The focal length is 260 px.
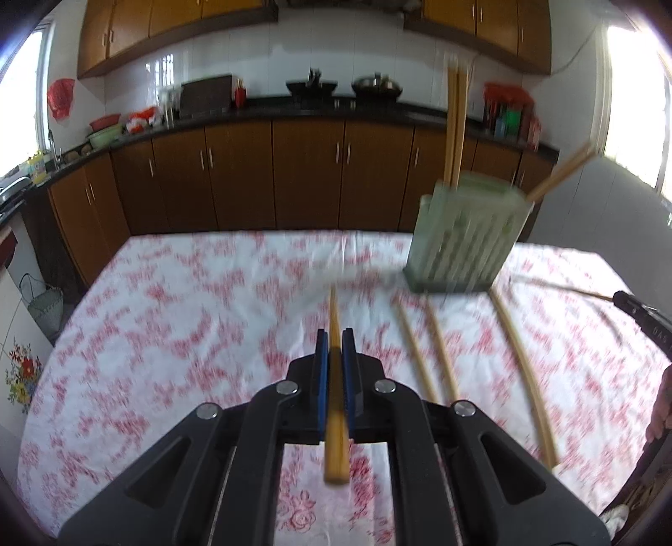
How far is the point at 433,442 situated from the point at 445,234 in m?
0.236

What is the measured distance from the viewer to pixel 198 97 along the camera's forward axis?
131.3 cm

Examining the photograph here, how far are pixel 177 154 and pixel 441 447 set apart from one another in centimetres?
159.2

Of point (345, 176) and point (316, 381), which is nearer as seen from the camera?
point (316, 381)

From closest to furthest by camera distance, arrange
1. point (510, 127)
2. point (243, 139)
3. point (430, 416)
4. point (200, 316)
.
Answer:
1. point (430, 416)
2. point (200, 316)
3. point (243, 139)
4. point (510, 127)

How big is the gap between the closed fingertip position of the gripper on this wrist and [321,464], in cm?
10.8

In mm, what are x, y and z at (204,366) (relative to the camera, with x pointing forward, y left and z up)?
(209, 121, -86)

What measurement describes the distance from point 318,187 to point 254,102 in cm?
84.9

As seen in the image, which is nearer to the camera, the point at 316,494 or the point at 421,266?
the point at 316,494

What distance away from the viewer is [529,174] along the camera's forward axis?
127.3cm

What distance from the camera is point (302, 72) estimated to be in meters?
1.340

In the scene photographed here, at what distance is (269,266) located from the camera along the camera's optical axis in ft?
1.081

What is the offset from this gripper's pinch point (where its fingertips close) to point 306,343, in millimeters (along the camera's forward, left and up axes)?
(111, 27, -32)

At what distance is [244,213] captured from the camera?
1.422m

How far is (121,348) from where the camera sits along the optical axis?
202 millimetres

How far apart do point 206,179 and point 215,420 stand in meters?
1.499

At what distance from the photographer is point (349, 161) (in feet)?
4.172

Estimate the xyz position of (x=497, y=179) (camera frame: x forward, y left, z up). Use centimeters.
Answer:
(131.9, -103.3, 60.3)

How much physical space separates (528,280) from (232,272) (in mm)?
460

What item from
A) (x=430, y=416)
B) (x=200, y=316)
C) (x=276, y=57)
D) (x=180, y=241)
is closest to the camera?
(x=430, y=416)

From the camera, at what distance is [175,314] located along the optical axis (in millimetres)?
253

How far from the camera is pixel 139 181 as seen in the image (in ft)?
3.935

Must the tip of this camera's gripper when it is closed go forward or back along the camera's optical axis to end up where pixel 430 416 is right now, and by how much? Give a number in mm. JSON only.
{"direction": "back", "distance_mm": 61}

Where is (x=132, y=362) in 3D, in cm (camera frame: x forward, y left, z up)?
(19.4, 20.8, -9.1)

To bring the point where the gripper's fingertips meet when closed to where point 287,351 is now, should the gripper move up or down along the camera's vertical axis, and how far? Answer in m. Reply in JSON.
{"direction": "down", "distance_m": 0.038}

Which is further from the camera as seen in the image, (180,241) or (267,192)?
(267,192)

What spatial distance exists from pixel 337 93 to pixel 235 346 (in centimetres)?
178.9
